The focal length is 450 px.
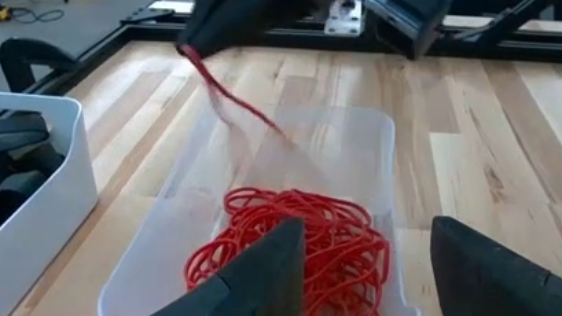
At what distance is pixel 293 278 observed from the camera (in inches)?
3.38

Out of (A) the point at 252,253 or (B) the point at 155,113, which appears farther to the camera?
(B) the point at 155,113

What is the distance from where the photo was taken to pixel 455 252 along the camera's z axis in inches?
3.35

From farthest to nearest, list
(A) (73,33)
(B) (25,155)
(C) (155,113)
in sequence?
(A) (73,33) > (C) (155,113) > (B) (25,155)

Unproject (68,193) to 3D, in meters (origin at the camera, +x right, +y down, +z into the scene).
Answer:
(-0.149, 0.025, 0.331)

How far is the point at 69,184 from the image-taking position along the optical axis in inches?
13.07

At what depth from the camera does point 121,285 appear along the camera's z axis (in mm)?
215

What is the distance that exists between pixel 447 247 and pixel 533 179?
34.1 centimetres

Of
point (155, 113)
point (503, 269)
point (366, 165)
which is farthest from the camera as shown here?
point (155, 113)

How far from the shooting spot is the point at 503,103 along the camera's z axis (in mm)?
484

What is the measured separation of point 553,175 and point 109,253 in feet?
1.222

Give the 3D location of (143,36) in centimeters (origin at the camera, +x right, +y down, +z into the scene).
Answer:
(-19.6, -17.6, 67.0)

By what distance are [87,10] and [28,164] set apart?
3.790 meters

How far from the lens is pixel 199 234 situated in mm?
340

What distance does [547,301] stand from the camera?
0.060 meters

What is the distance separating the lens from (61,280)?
0.311 m

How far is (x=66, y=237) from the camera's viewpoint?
338 mm

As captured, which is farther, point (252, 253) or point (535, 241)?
point (535, 241)

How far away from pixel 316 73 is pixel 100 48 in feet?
0.928

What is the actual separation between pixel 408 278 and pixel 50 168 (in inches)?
10.35

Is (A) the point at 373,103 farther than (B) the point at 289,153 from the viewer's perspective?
Yes

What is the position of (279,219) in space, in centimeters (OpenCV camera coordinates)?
(0.0, 4.1, 30.1)

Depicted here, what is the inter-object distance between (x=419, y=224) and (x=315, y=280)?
0.110 m
